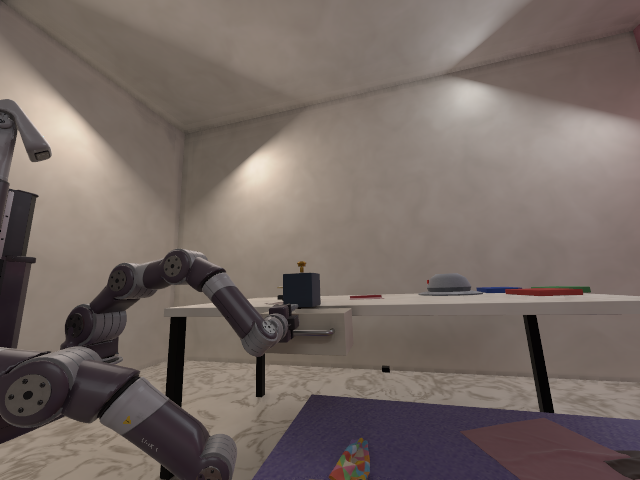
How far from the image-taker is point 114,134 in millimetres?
2561

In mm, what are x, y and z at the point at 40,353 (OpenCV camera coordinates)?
(-425, 173, 381)

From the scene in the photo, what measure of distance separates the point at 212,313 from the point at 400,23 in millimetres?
2644

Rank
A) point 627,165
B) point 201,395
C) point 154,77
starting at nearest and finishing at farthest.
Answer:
point 201,395 < point 627,165 < point 154,77

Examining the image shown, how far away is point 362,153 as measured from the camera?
9.019 ft

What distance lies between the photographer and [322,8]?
6.489ft

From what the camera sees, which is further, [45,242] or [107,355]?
[45,242]

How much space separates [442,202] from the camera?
244.5 centimetres

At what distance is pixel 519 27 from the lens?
2.19 m

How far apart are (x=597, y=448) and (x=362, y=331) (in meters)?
1.74

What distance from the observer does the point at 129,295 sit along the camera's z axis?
63.9cm

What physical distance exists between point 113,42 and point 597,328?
4.68 meters

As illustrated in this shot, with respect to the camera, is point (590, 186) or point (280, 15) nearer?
point (280, 15)

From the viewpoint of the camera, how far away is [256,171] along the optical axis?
10.104 feet

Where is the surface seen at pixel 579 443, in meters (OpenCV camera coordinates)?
(0.847, 0.664, 0.818)

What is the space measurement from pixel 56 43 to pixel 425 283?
12.740 ft

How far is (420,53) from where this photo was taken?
2.40 m

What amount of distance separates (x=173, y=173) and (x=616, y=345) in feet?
15.43

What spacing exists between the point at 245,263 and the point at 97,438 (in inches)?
69.55

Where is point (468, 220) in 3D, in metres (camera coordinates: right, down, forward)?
(1.398, -0.184, 2.357)

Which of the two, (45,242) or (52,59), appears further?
(52,59)

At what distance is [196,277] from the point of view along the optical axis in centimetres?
60.0

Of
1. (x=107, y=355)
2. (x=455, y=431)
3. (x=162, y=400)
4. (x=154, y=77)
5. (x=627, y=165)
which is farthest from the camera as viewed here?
(x=154, y=77)
